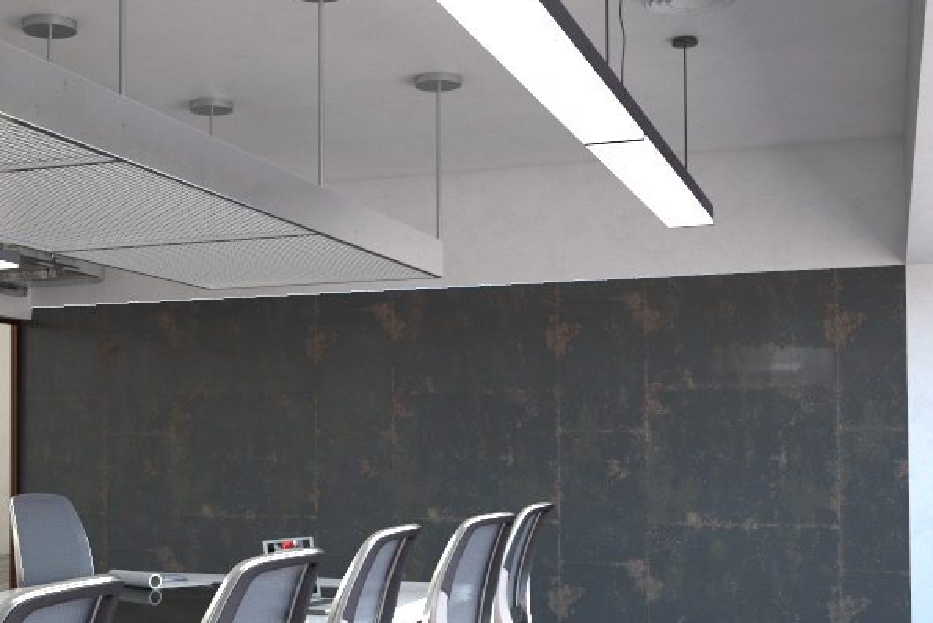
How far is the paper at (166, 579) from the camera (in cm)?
670.4
